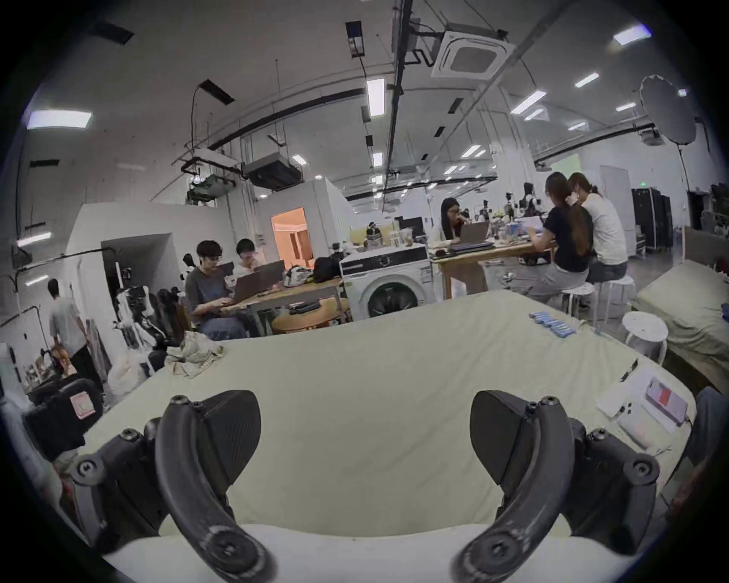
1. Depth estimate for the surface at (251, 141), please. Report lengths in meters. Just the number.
5.05
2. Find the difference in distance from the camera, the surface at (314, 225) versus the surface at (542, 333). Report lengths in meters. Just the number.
5.58
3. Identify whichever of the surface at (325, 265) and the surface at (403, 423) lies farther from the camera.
surface at (325, 265)
